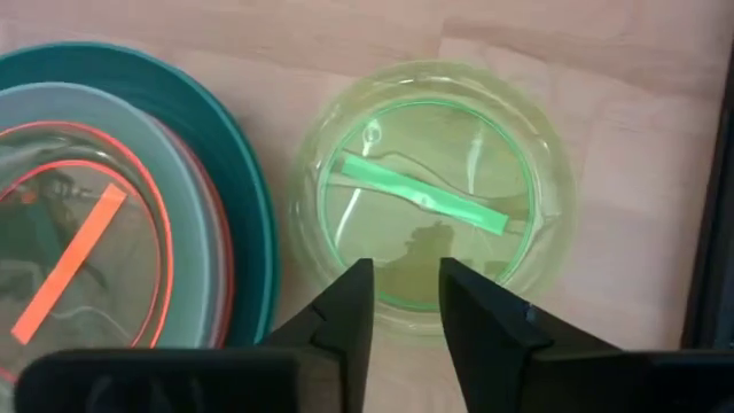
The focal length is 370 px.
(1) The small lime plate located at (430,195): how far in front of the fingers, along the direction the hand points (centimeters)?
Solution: 11
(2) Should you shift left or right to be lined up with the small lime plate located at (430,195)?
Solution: right
